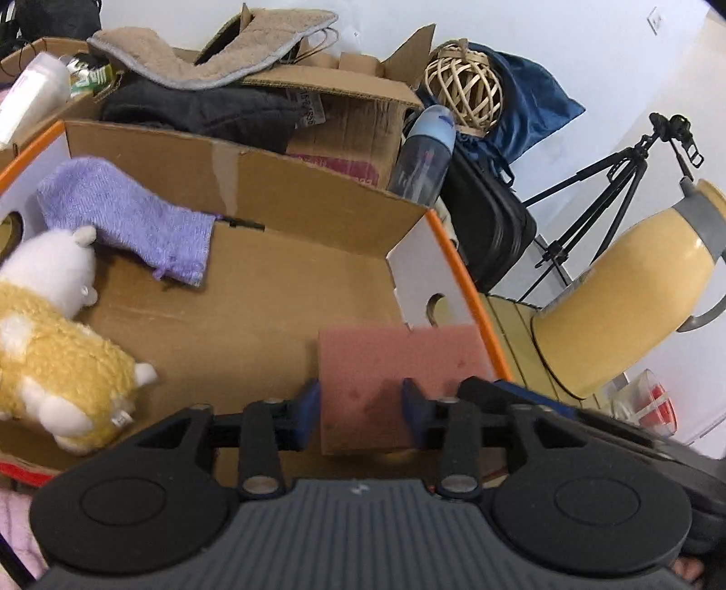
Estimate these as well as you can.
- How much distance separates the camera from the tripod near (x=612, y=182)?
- The distance from the camera to the tripod near (x=612, y=182) is 67.3 centimetres.
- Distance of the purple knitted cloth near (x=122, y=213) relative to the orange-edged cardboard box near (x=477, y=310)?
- The distance of the orange-edged cardboard box near (x=477, y=310) from the purple knitted cloth near (x=122, y=213) is about 23.7 centimetres.
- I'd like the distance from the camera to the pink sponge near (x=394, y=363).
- The distance between the camera and the pink sponge near (x=394, y=363) comes out to 17.0 centimetres.
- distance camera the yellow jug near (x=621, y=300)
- The distance between the camera and the yellow jug near (x=621, y=300) comes out to 28.3 centimetres.
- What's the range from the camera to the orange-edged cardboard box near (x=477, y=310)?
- Relative to the camera, the orange-edged cardboard box near (x=477, y=310) sits at a depth of 22.1 centimetres.
